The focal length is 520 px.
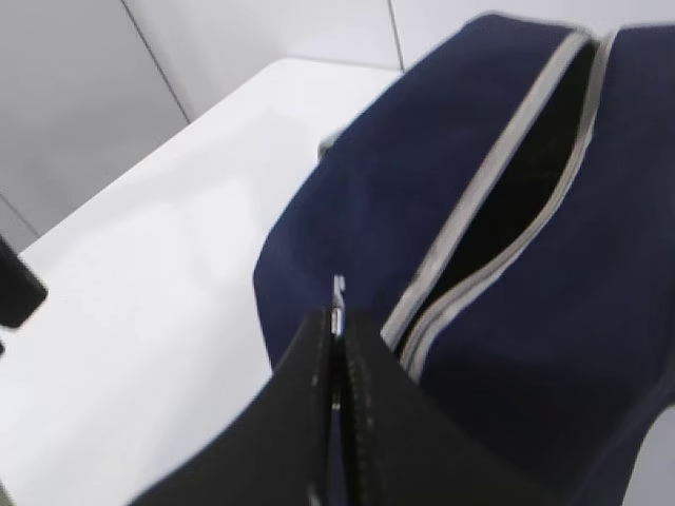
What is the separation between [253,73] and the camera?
965 mm

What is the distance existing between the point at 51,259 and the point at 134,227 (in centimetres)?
10.2

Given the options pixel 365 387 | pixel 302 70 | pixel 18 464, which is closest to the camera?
pixel 365 387

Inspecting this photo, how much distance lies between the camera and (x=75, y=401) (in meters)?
0.443

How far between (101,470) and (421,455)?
0.403 m

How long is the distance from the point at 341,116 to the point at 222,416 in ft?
1.322

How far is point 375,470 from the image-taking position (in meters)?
0.062

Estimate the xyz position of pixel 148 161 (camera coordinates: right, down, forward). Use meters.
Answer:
(-0.262, -0.099, 0.711)

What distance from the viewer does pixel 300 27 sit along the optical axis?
0.801m

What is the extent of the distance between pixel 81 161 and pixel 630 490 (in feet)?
3.358

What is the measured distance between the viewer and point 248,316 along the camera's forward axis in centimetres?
45.3

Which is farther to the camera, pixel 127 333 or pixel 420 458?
pixel 127 333

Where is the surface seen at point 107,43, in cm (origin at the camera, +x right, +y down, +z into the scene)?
(-44.7, -36.6, 100.3)

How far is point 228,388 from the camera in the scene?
1.335 ft

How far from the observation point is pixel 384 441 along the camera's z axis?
0.069m

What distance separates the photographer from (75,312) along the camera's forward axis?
522mm

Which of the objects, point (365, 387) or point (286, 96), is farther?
point (286, 96)

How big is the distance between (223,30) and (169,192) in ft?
1.432

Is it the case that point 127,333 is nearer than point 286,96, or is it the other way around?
point 127,333

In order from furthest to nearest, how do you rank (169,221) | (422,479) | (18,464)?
(169,221), (18,464), (422,479)

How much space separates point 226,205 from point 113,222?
0.145m

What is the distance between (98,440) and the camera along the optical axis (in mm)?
409

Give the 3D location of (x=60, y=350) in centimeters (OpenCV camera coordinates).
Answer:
(-26.3, 11.0, 49.1)
